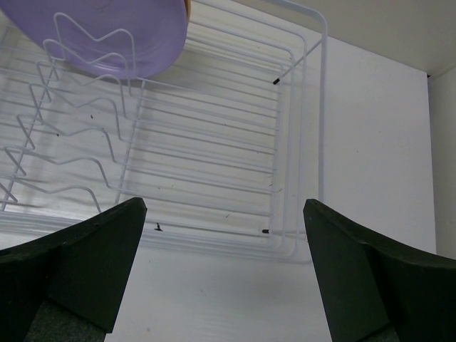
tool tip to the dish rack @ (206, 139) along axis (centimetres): 20
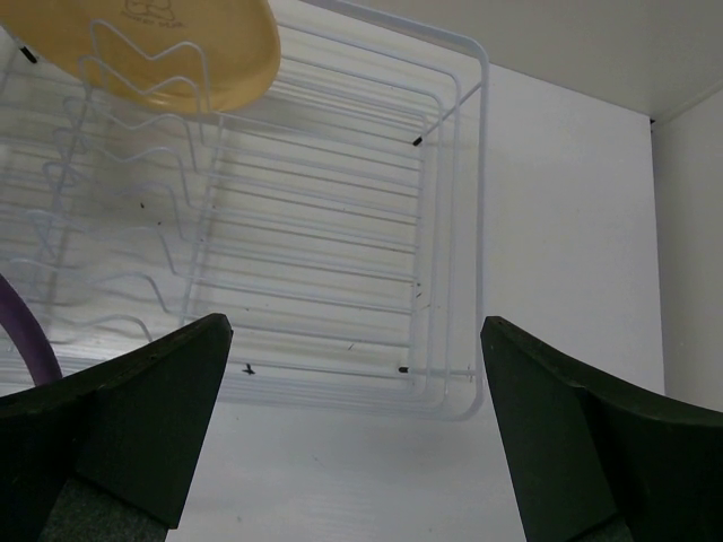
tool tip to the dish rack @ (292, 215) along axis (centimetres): 22
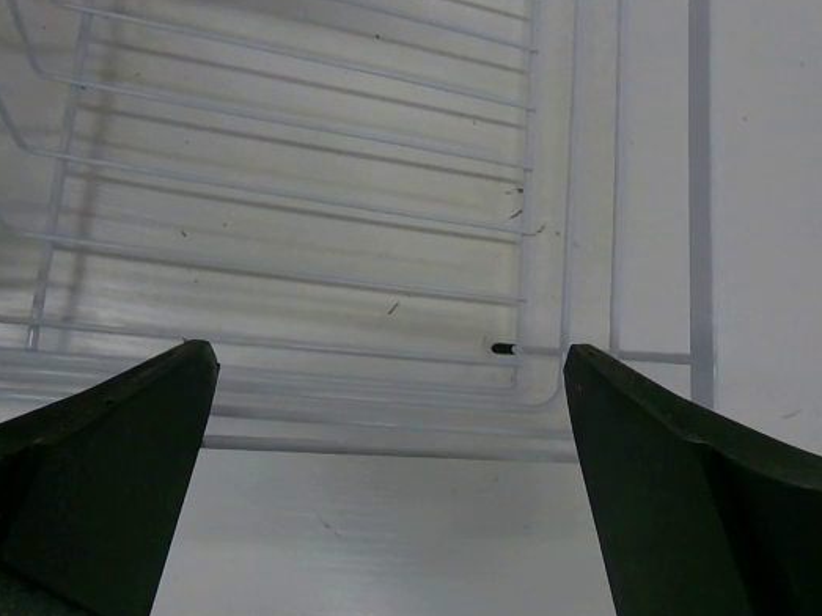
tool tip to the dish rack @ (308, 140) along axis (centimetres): 15
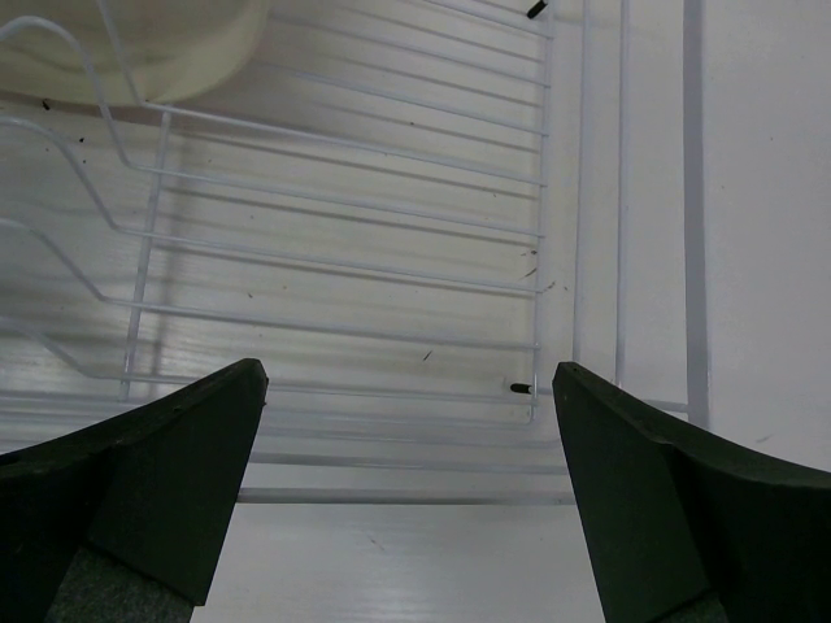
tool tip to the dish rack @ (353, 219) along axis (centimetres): 13
